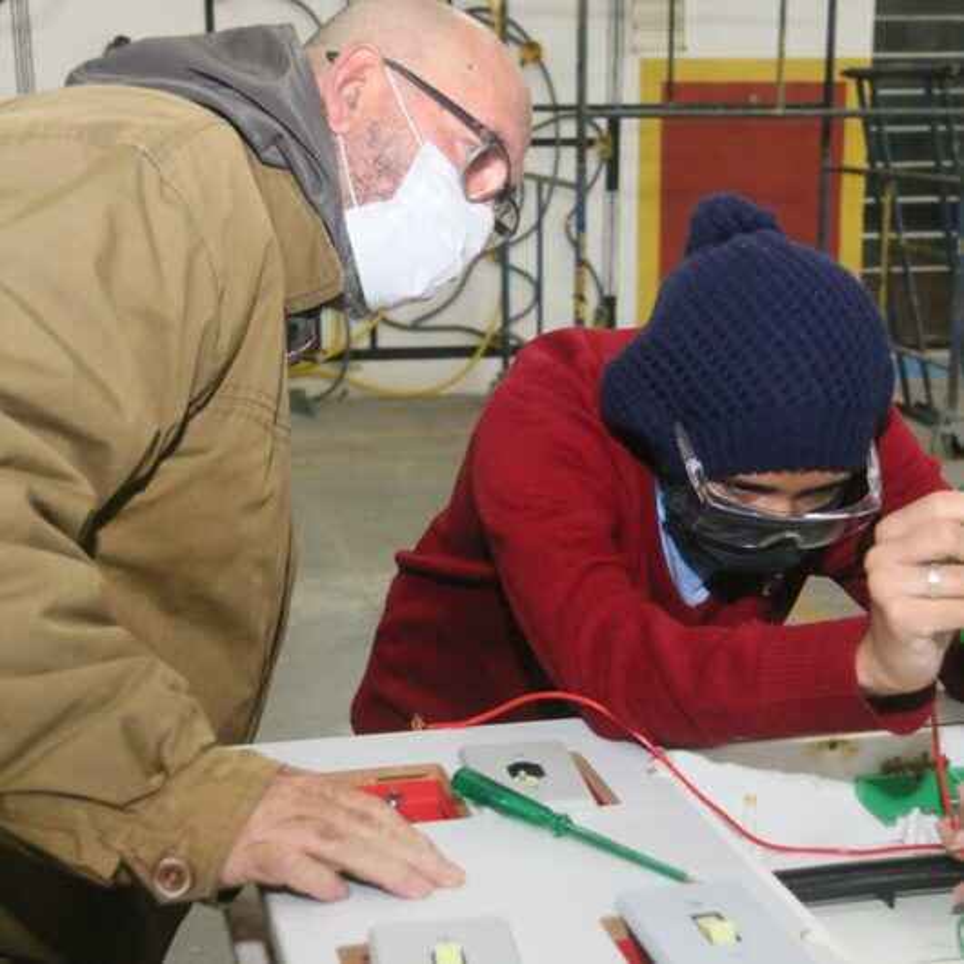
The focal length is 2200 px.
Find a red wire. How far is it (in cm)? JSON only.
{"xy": [673, 770], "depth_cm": 163.7}
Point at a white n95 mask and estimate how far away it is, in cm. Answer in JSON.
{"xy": [415, 230], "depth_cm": 181.4}
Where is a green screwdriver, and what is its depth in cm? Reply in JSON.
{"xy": [552, 819], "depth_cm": 151.4}
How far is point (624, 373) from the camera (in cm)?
180.6
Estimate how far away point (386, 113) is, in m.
1.772
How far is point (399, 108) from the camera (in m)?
1.777
